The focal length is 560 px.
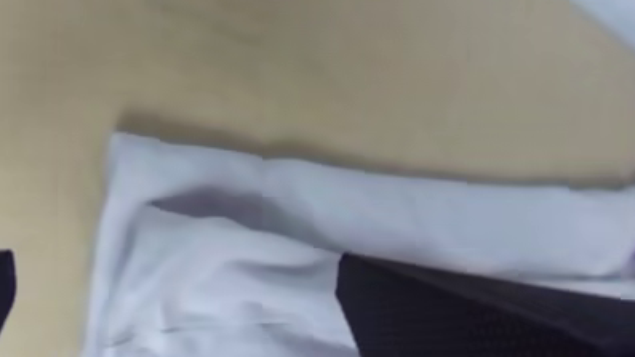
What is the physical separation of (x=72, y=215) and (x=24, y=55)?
0.061 metres

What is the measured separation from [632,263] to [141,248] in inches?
19.79

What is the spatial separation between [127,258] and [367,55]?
163 millimetres

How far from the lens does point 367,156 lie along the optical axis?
27.2cm

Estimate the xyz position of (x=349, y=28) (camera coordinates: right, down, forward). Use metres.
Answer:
(0.018, -0.077, 0.279)

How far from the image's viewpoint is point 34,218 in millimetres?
171

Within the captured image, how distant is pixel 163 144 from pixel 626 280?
1.561 ft

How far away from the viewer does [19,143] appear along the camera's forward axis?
0.171 meters

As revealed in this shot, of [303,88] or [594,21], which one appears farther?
[594,21]

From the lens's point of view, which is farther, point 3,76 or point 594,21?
point 594,21

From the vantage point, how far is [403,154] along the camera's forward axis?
290 millimetres

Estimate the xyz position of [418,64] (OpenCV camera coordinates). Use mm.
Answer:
(59, -63, 310)

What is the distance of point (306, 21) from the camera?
261 millimetres

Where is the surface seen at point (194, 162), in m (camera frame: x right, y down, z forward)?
(-0.047, -0.006, 0.210)

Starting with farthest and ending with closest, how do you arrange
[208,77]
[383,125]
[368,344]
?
[383,125], [208,77], [368,344]

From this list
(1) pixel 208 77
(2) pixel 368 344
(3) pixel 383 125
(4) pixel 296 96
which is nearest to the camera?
(2) pixel 368 344

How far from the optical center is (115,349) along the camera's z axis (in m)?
0.181

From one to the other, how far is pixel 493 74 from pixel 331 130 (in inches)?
6.35

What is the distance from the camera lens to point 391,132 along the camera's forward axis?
286 millimetres

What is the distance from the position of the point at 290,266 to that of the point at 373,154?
79 mm

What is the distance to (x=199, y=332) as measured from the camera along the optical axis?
0.202 metres

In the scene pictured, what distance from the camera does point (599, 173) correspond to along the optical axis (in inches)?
18.24

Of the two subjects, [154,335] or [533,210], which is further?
[533,210]
